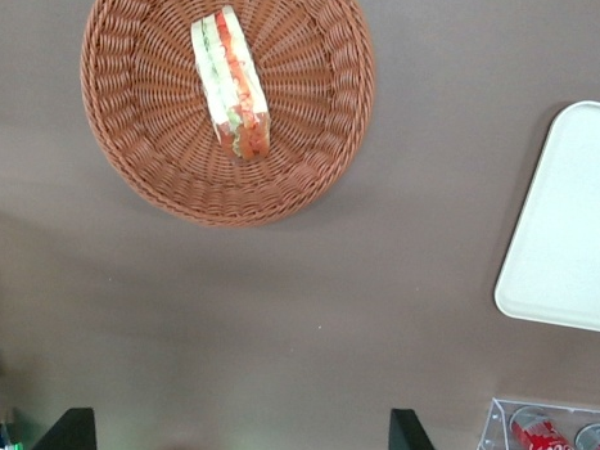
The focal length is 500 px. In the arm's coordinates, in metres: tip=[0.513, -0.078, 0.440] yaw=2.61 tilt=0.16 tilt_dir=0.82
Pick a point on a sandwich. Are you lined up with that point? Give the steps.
Sandwich: at (238, 108)
Spot straight below the gripper: (283, 184)
Offset right in the image ≈ -0.036 m
Offset up in the image ≈ 0.085 m
Image right, in the arm's axes = (cos(yaw), sin(yaw)) = (cos(2.61), sin(2.61)) = (-0.862, 0.507)
Image up, in the arm's axes = (-sin(yaw), cos(yaw)) = (-0.507, -0.862)
Move = offset right * image right + offset up * image up = -0.036 * (-0.862, 0.507) + 0.085 * (-0.507, -0.862) = (-0.012, -0.092) m
New position = tip + move = (0.513, -0.078) + (-0.012, -0.092) = (0.501, -0.170) m
Length of the move = sqrt((-0.012)^2 + (-0.092)^2) = 0.093 m
Lined up (within 0.02 m)? 0.093 >= 0.02, so no
